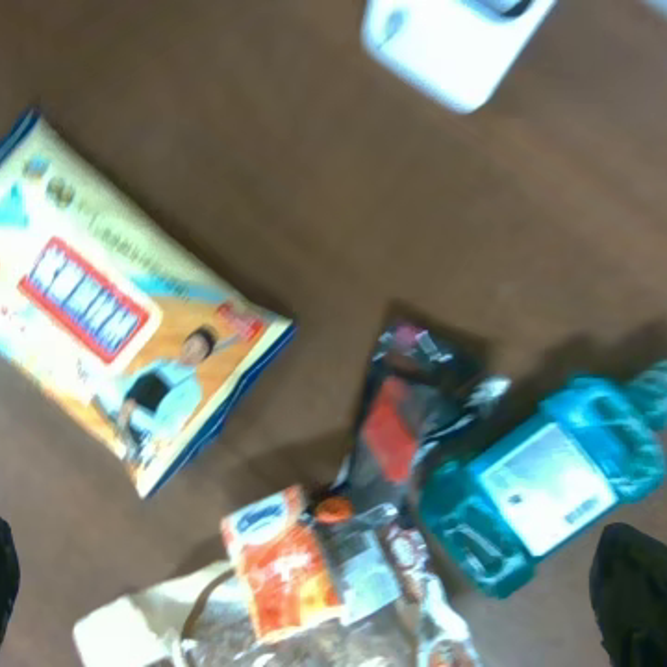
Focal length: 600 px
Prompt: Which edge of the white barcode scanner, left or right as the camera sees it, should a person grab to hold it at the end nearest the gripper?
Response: left

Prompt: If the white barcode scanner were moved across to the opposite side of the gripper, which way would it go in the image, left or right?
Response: left

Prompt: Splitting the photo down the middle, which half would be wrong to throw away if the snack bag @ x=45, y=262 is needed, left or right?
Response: left

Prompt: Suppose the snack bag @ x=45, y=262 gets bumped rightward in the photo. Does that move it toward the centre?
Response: yes

